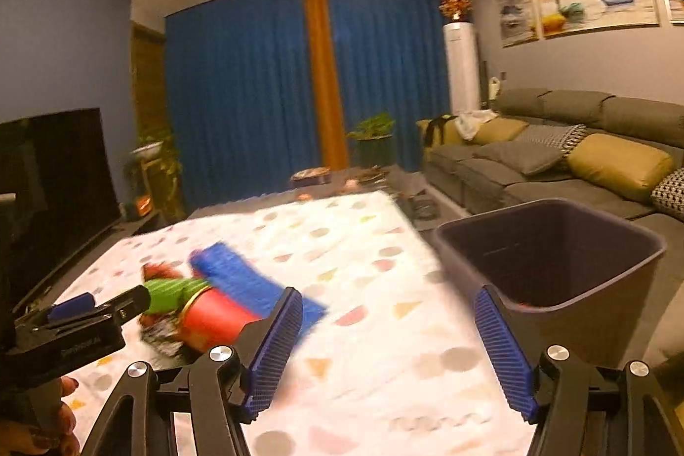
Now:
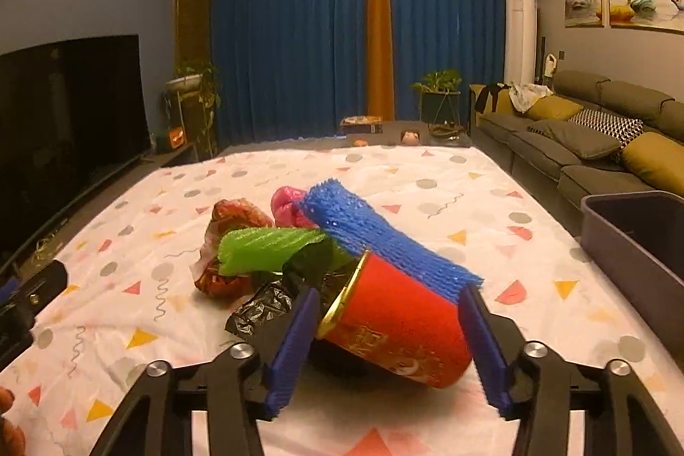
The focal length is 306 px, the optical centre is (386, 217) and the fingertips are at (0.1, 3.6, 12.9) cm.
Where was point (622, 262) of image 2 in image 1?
[461, 280]
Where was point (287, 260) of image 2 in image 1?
[176, 302]
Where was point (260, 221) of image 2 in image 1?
[172, 276]
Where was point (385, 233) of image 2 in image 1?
[249, 278]
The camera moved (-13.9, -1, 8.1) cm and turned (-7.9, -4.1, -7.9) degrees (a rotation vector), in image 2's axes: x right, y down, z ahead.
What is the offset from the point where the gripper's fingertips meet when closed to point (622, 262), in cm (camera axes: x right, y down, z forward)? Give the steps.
Same point in image 1: (461, 280)
Lens distortion: too large to triangulate
Estimated depth: about 23.5 cm
Right of the camera: about 23.4 cm
Down from the camera: about 4.5 cm
From the fingertips = (right, down, depth) - fingertips = (23.4, 4.5, 23.5) - (0.1, 3.6, 12.9) = (23.3, 0.9, 10.6) cm
Between the fingers? no
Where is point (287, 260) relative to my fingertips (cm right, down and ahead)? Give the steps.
Same point in image 1: (176, 302)
Lens distortion: too large to triangulate
Estimated depth: about 20.2 cm
Right of the camera: about -6.8 cm
Down from the camera: about 2.9 cm
From the fingertips = (right, down, depth) - fingertips = (-6.8, 2.9, 20.2) - (0.1, 3.6, 12.9) = (-6.9, -0.7, 7.3) cm
Between the fingers? no
